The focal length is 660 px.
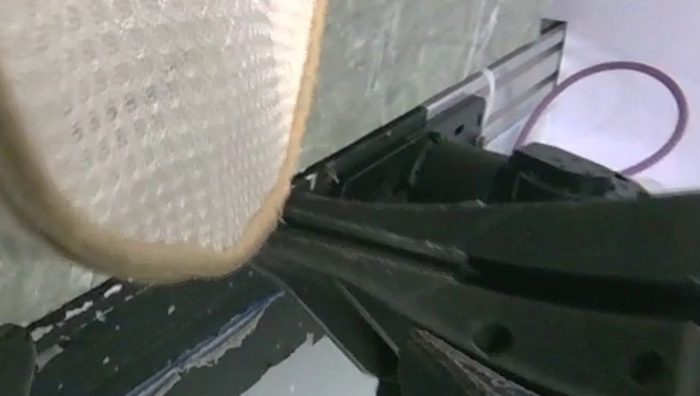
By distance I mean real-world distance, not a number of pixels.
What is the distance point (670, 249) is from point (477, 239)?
4.2 cm

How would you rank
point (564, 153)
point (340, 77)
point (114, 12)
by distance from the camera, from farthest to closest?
1. point (564, 153)
2. point (340, 77)
3. point (114, 12)

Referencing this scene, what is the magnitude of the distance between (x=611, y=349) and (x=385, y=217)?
0.062 meters

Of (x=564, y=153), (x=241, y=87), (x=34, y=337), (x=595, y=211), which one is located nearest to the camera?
(x=241, y=87)

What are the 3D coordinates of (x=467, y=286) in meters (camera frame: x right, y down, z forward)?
(0.029, 0.022, 0.171)

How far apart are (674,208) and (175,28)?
0.393ft

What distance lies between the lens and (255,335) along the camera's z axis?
1.210 ft

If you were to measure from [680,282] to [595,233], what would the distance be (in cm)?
2.1

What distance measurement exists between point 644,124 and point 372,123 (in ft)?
1.181

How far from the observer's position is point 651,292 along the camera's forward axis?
0.161 meters

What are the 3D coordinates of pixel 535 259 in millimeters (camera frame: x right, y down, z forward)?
(44, 15, 170)

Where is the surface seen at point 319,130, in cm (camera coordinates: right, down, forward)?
(-1.8, -3.7, 37.4)

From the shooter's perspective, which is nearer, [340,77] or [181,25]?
[181,25]

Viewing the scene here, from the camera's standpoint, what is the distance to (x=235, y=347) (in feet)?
1.159

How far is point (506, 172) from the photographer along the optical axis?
1.399 ft

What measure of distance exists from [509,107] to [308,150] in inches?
11.72

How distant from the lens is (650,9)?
63.7cm

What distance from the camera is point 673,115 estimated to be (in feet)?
2.162

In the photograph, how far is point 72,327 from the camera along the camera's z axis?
0.840 feet

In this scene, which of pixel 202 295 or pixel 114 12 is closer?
pixel 114 12

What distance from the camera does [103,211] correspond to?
4.73 inches

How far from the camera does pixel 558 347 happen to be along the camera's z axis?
6.31 inches

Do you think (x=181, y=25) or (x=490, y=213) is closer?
(x=181, y=25)
